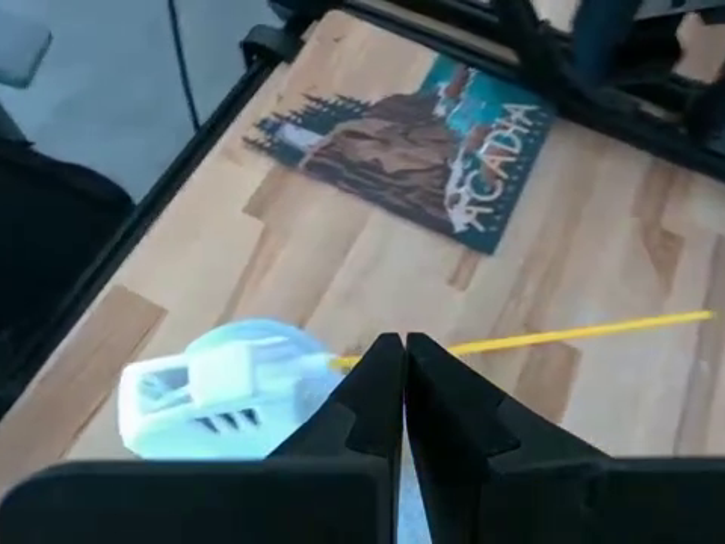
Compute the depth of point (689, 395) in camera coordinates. ~32.4 centimetres
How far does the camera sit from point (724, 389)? ~32.7 centimetres
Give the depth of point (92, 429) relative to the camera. ~30.5 centimetres
